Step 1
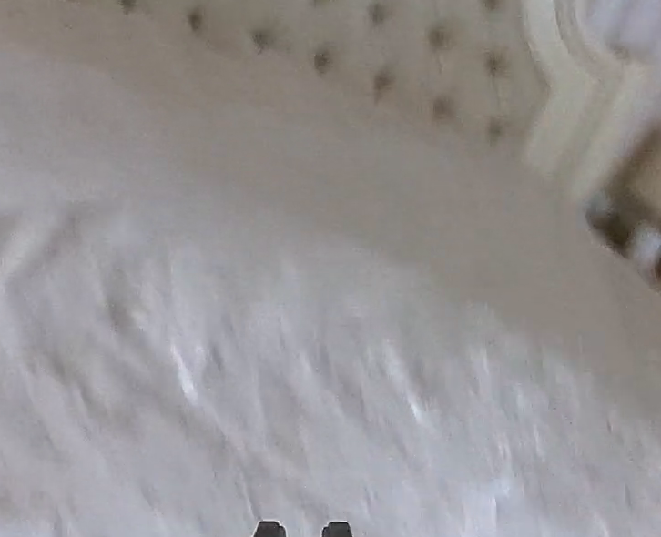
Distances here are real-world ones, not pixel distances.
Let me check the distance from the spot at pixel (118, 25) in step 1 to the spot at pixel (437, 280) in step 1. 32.9 inches
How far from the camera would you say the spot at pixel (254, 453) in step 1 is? 19.1 inches
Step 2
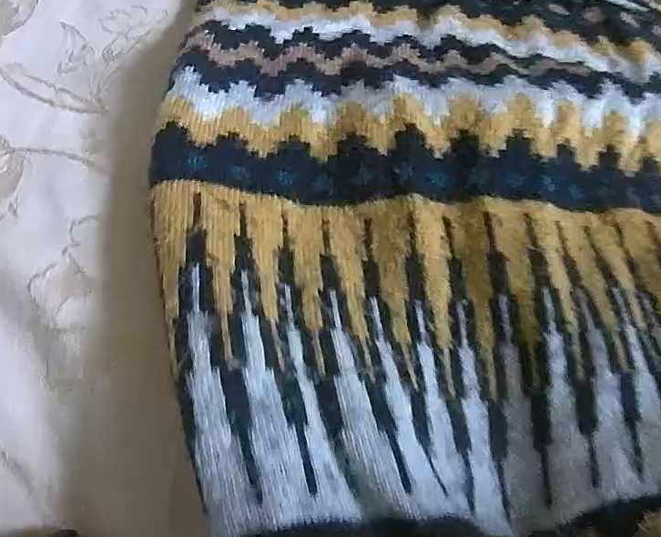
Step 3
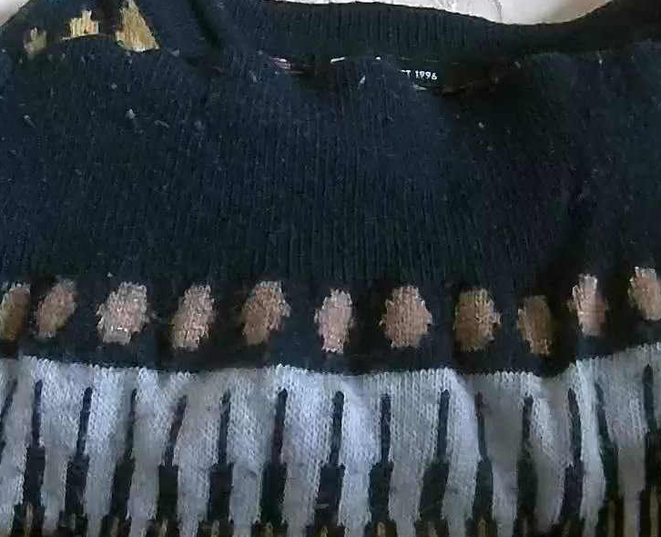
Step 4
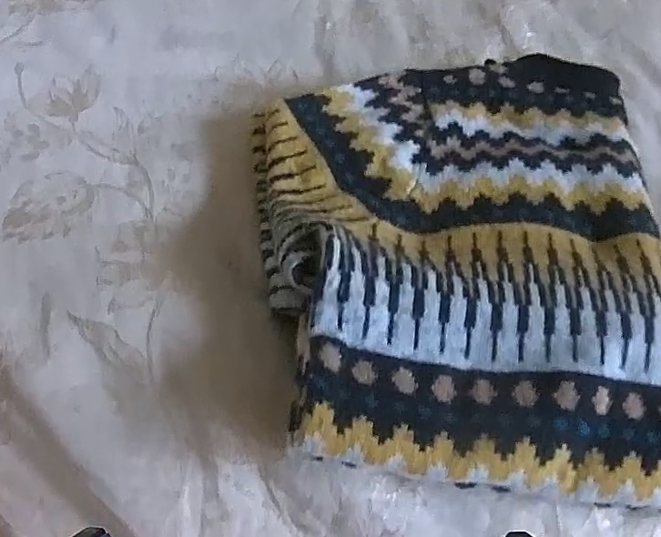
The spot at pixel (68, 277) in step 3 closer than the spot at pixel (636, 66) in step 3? yes
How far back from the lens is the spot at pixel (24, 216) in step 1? 25.6 inches
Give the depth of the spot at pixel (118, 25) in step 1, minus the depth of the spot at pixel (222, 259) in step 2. 43.5 inches
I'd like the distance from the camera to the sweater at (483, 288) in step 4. 11.2 inches
